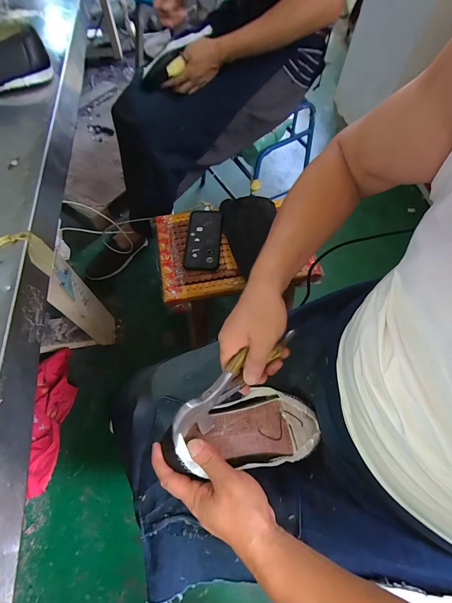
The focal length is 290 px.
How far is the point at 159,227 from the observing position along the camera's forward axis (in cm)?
71.1

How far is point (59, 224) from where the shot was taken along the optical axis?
0.731 metres

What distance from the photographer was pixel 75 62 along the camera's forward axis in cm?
68.7

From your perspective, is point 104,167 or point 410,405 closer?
point 410,405

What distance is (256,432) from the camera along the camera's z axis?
358 mm

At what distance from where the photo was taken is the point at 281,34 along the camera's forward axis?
2.363ft

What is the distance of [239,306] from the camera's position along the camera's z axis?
0.342 meters

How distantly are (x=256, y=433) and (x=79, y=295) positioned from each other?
634 millimetres

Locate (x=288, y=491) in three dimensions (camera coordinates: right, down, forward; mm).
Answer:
(82, 248, 372)

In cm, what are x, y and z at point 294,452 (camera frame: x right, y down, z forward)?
(8.8, 19.4, 36.6)

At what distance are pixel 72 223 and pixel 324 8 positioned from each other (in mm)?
1201

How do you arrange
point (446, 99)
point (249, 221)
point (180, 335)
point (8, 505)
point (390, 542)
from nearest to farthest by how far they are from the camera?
point (446, 99) → point (8, 505) → point (390, 542) → point (249, 221) → point (180, 335)

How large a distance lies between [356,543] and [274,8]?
101.4 centimetres

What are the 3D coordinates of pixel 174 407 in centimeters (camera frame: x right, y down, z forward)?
(-8.3, 17.0, 45.7)

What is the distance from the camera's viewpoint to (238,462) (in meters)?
0.340

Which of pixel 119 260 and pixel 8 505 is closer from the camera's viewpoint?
pixel 8 505

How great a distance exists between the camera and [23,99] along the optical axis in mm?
538

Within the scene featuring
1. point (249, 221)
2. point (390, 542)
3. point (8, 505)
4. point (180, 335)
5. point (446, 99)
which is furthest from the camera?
point (180, 335)

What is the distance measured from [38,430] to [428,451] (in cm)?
105.4

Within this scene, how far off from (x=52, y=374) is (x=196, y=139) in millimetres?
868

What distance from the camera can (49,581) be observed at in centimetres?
75.8

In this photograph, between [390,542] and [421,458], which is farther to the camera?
[390,542]

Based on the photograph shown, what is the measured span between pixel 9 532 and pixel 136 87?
1022 millimetres
